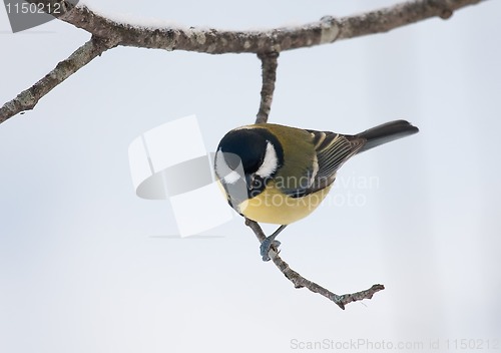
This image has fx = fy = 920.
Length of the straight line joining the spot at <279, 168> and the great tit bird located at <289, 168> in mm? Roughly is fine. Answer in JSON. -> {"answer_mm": 13}
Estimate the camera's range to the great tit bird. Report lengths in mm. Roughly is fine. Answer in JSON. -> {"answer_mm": 576}
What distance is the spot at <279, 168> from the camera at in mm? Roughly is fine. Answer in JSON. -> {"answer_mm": 565}
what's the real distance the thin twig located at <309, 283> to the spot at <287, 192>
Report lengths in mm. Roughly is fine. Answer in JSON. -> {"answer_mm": 75}
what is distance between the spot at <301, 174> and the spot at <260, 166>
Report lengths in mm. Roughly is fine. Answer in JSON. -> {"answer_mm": 50}
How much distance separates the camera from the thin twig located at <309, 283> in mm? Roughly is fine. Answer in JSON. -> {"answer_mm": 502}
